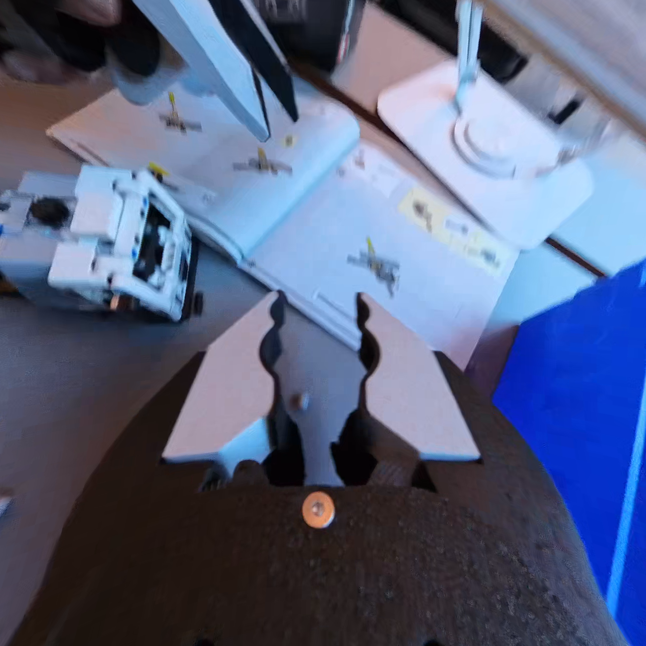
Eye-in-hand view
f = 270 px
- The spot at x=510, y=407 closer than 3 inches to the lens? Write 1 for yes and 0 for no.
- 0
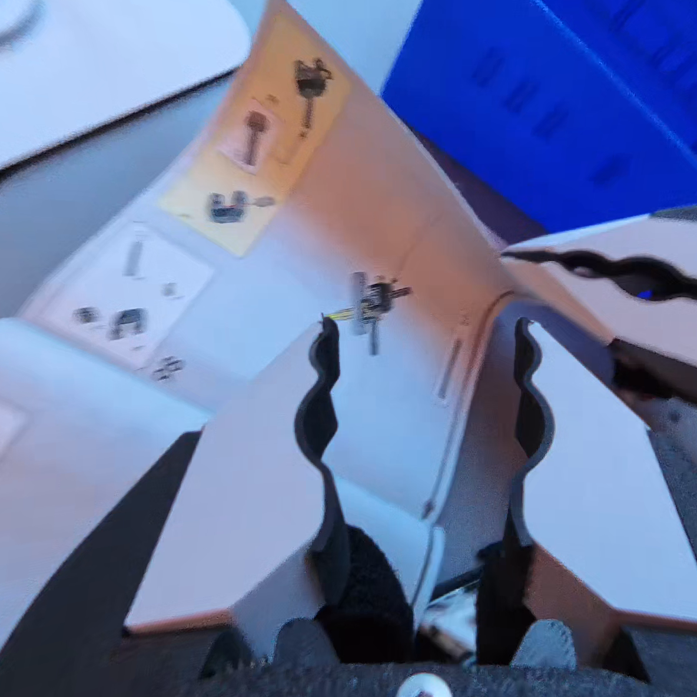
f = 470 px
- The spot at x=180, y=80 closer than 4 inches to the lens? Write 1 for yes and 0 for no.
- 0
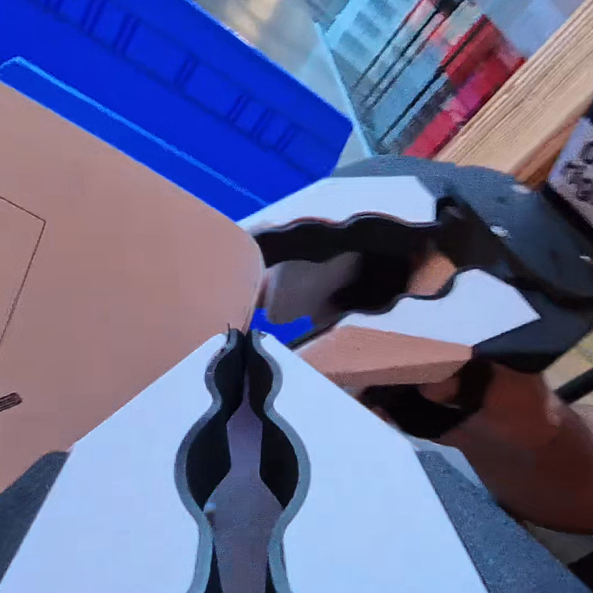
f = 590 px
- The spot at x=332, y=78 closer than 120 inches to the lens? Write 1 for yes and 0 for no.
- 0
